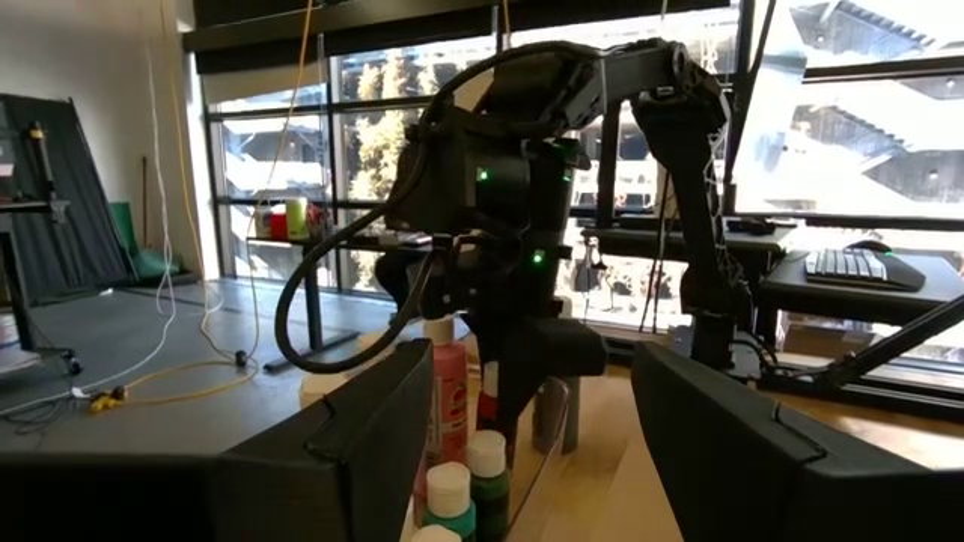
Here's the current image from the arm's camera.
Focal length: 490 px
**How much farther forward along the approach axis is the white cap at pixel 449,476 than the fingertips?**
146 mm

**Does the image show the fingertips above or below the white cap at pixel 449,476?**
above

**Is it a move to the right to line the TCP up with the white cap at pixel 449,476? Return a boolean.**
false

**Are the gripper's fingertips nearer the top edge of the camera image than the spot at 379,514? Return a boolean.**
true

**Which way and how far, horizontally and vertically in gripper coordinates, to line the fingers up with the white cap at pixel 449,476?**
left 34 mm, down 166 mm

